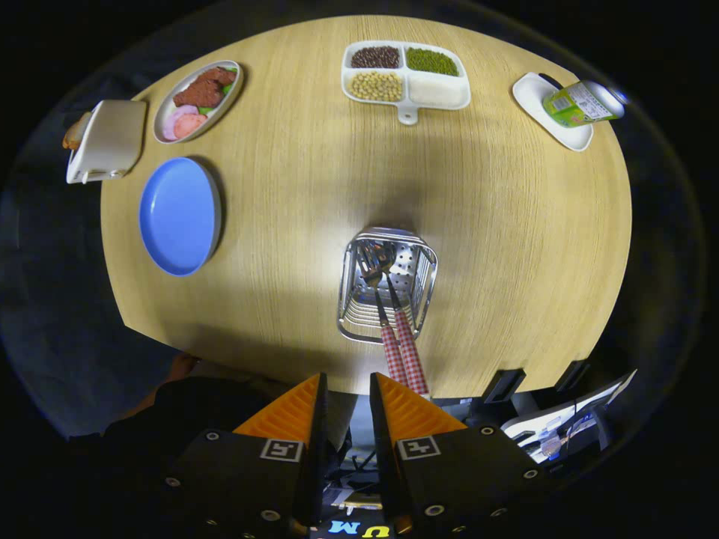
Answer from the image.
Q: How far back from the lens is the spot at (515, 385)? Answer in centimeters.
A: 30.5 centimeters
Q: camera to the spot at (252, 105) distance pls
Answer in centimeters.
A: 24.3 centimeters
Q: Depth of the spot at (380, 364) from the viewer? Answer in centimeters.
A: 34.8 centimeters
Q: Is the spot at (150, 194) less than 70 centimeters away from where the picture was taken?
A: Yes
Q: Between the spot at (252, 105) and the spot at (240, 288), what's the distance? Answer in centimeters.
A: 31.5 centimeters
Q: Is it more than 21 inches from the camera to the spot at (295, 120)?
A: No
